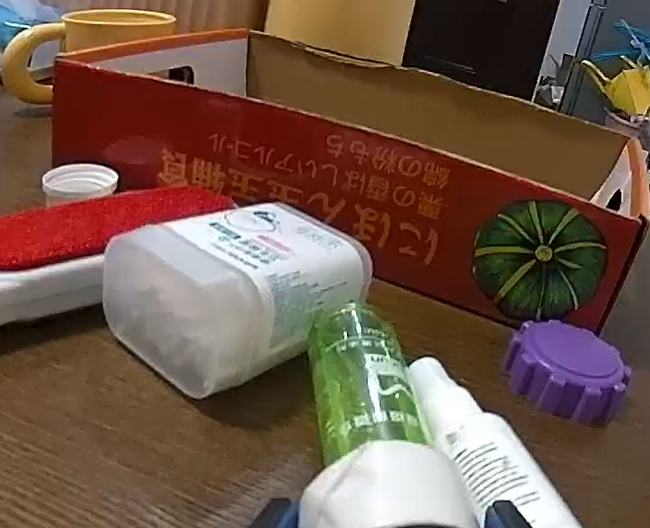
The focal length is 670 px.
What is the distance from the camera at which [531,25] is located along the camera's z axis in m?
4.347

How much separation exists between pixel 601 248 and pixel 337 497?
192mm

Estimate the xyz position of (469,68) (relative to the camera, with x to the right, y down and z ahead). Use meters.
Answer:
(1.009, -1.433, 4.626)

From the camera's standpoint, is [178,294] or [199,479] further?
[178,294]

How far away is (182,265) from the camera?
0.219 metres

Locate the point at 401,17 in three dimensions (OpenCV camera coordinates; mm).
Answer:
(68, -238, 608)

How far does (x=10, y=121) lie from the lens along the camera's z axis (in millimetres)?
472

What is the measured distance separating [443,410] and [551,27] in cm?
467.5

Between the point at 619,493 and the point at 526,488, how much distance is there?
0.227ft

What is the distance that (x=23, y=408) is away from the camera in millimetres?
203

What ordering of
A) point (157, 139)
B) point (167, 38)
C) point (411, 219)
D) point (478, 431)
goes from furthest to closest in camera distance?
1. point (167, 38)
2. point (157, 139)
3. point (411, 219)
4. point (478, 431)

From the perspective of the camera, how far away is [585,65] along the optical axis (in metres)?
2.726

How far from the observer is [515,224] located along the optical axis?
28.4 centimetres

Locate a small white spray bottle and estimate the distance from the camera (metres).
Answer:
[494,447], 0.181 metres

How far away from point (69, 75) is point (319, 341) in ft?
0.778

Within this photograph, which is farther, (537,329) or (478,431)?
(537,329)

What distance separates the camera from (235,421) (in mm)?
215

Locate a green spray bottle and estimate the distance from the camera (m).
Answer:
(369, 393), 0.190 m

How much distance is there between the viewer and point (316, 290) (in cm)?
23.4
